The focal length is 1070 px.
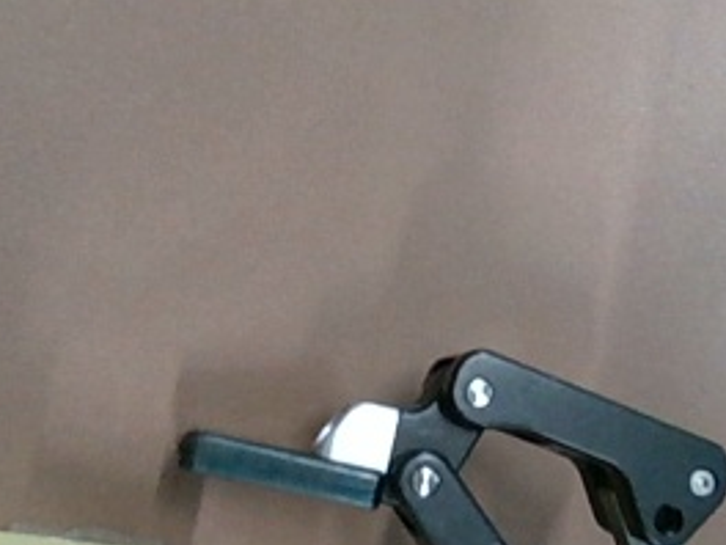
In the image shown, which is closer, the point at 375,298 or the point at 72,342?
the point at 72,342

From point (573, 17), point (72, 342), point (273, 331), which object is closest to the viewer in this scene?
point (72, 342)

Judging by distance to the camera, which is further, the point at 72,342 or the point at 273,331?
the point at 273,331

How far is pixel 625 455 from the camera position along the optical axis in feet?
0.662

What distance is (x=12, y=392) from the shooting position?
0.192 metres

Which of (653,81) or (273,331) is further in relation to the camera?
(653,81)

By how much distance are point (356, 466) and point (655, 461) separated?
2.29 inches

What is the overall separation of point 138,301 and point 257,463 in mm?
39

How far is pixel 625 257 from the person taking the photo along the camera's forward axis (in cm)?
27.4

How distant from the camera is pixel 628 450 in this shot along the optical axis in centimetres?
20.2

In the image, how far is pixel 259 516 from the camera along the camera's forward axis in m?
0.221

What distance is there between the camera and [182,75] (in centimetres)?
20.7

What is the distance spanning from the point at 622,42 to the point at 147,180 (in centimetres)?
13.1

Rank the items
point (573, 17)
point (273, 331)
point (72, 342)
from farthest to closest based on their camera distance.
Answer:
point (573, 17), point (273, 331), point (72, 342)

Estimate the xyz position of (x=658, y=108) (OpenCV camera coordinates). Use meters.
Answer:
(0.078, -0.043, 0.277)

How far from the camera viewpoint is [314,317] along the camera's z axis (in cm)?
22.5

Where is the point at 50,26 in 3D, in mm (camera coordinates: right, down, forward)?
(-55, -44, 193)

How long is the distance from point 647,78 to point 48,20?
0.502 ft

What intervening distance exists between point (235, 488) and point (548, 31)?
0.129 meters

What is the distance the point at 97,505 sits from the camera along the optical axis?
0.202 meters

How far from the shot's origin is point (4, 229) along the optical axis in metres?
0.190

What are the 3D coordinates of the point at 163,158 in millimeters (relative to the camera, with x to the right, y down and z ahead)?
(-38, -22, 206)
